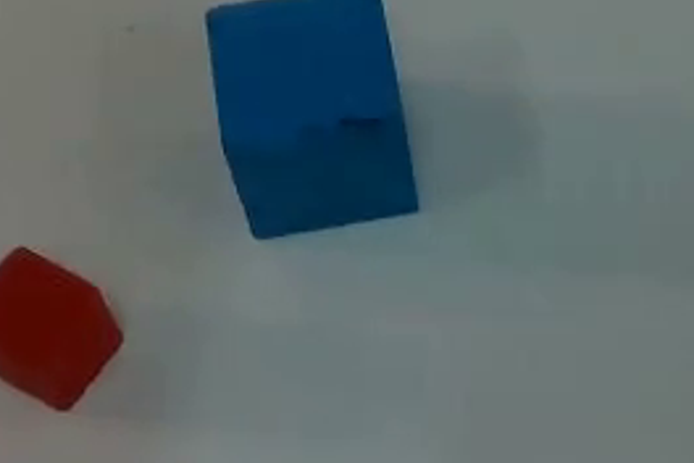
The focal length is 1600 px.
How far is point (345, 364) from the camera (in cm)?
44.5
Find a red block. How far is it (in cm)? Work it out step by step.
Location: (40, 327)
Edge pixels: (2, 377), (78, 276)
Span in pixels = sqrt((78 - 2)**2 + (377 - 276)**2) = 126 px
Real span ~ 3.5 cm
Distance from the camera = focal length * real span / span in pixels = 1600 * 3.5 / 126 = 44.4 cm
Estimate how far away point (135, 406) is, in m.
0.44
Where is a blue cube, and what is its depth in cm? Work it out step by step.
Location: (303, 61)
Edge pixels: (221, 126), (398, 96)
Span in pixels = sqrt((398 - 221)**2 + (126 - 96)**2) = 180 px
Real span ~ 4.7 cm
Distance from the camera = focal length * real span / span in pixels = 1600 * 4.7 / 180 = 41.8 cm
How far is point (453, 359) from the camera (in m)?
0.44
